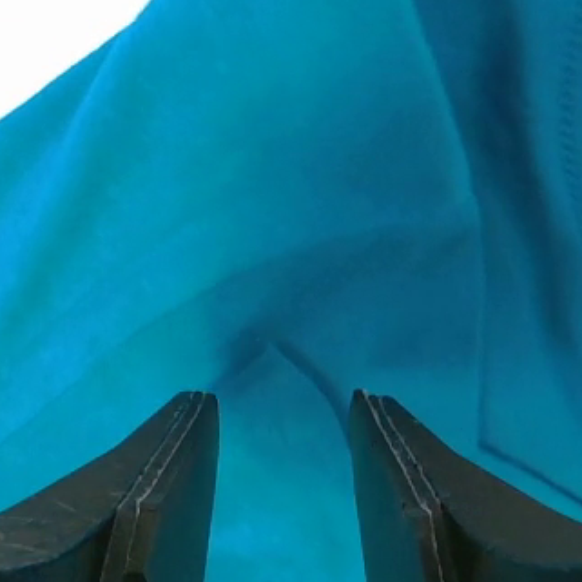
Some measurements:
> In the direction the gripper is pointing, how far off is the shirt at (307, 185)? Give it in millimetres.
29 mm
> how much to nudge the hand left or right for the shirt at (307, 185)
Give it in millimetres.
7 mm right
